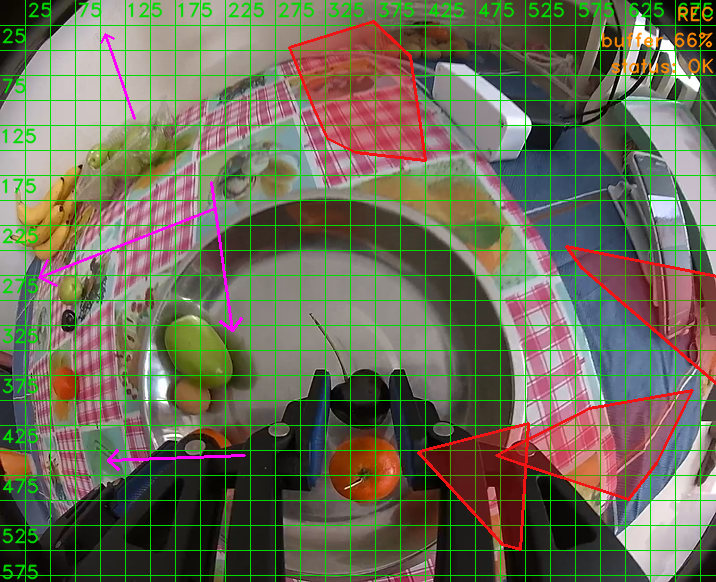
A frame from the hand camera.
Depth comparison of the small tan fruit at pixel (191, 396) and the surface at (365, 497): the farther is the small tan fruit at pixel (191, 396).
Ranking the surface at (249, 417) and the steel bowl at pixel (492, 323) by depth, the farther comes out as the surface at (249, 417).
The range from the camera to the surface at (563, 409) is 13 cm.
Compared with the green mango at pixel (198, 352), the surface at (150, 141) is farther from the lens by 9 cm.
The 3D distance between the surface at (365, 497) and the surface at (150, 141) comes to 43 cm.
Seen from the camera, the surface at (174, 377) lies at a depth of 16 cm.
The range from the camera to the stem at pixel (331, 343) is 17 cm.
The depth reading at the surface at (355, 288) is 17 cm.
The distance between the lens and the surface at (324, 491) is 14 cm.
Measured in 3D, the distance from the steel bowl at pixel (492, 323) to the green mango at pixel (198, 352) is 17 cm.
